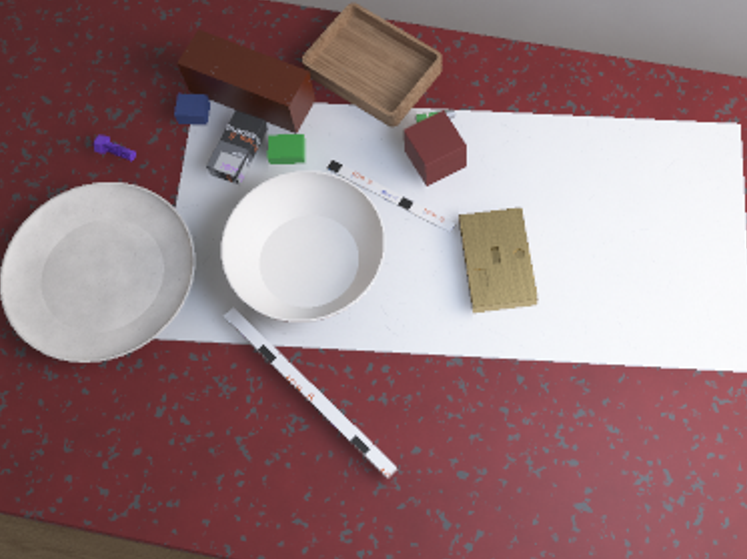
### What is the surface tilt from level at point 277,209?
49 degrees.

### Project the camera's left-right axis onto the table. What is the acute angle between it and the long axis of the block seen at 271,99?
25 degrees.

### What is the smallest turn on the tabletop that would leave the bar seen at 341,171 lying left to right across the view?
31 degrees.

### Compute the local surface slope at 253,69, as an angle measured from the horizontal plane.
0 degrees.

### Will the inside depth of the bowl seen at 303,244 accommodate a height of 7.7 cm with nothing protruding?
No.

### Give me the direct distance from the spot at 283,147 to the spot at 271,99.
5.7 cm.

